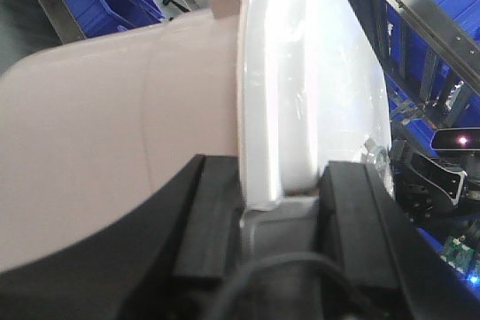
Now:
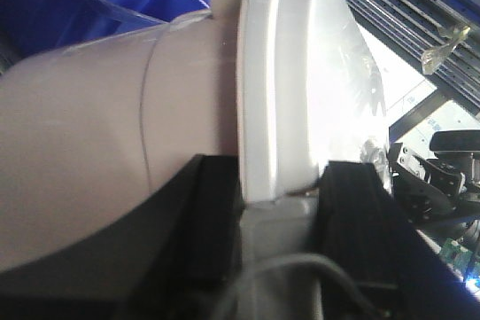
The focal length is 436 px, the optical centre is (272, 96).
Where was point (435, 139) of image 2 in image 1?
[437, 138]
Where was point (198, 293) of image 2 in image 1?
on the gripper
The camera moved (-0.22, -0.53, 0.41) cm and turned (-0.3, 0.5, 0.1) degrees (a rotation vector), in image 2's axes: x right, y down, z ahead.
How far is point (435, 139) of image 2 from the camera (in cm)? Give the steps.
Match in image 1: (437, 138)
Lens distortion: small
With the camera's turn undone = (437, 138) rotated by (0.3, -0.5, -0.1) degrees = (433, 135)
Shift in y = 135 - 139 = -4 px, too small to triangulate
Depth by eye: about 52.5 cm
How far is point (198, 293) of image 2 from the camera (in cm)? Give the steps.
Match in image 1: it moves with the camera, so can't triangulate
Depth by eye: about 7.6 cm
